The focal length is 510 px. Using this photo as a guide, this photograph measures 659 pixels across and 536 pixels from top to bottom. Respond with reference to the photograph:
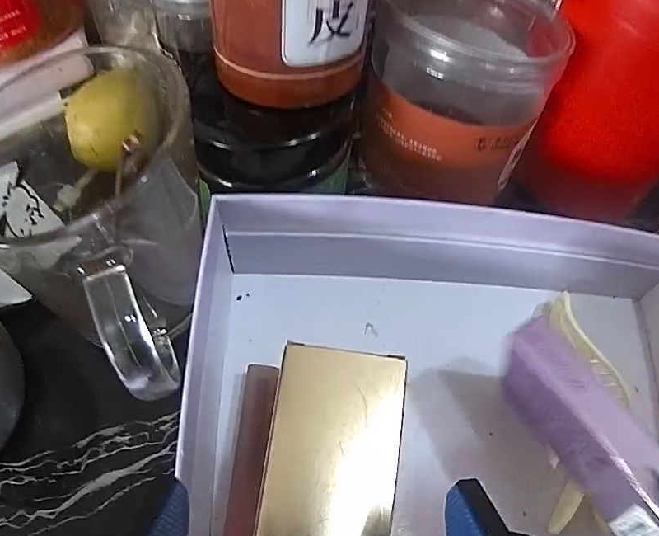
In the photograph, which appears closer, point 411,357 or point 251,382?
point 251,382

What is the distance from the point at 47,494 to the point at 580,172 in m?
0.297

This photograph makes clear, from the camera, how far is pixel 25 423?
0.637 feet

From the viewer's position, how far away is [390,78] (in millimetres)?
198

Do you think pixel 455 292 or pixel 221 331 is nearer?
pixel 221 331

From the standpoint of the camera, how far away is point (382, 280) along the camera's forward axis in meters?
0.234

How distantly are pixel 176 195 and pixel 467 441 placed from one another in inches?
5.91

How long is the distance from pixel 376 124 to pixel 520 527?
7.30 inches

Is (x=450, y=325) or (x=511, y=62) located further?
(x=450, y=325)

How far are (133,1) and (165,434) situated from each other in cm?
21.7

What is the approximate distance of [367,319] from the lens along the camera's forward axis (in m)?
0.224

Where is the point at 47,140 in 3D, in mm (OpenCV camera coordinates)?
(-124, -62, 197)

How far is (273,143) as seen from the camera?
0.613 ft

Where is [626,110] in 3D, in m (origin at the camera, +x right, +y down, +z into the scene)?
(0.134, -0.077, 0.196)

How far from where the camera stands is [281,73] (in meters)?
0.169

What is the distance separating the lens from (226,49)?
0.168 metres

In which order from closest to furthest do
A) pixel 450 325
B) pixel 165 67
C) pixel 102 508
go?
pixel 165 67 → pixel 102 508 → pixel 450 325

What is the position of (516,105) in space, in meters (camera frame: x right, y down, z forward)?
(0.075, -0.068, 0.190)

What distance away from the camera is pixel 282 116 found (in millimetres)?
186

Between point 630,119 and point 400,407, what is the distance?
0.169 meters

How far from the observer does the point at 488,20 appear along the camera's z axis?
17.2 centimetres

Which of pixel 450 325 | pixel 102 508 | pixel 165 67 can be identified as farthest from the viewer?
pixel 450 325

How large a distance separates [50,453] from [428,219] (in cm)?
19.1
